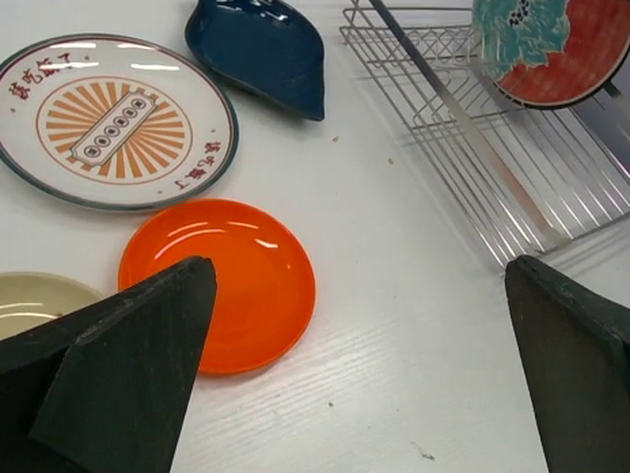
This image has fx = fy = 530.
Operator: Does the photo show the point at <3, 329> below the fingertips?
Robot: Yes.
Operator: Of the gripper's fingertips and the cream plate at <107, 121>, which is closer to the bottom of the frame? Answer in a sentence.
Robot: The gripper's fingertips are nearer the bottom of the frame than the cream plate at <107, 121>.
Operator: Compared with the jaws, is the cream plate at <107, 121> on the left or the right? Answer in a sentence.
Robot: To reach the cream plate at <107, 121>, the hand has to go left.
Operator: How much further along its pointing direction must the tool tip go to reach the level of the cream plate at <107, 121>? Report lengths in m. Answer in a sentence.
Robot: In the pointing direction, the distance still to close between the jaws and the cream plate at <107, 121> is 0.267 m.
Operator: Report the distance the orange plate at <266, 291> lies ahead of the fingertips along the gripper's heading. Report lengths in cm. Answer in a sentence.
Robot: The axial distance from the jaws to the orange plate at <266, 291> is 13.6 cm.
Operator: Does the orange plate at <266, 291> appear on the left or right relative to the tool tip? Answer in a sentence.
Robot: To line up with the orange plate at <266, 291>, the gripper must shift left.
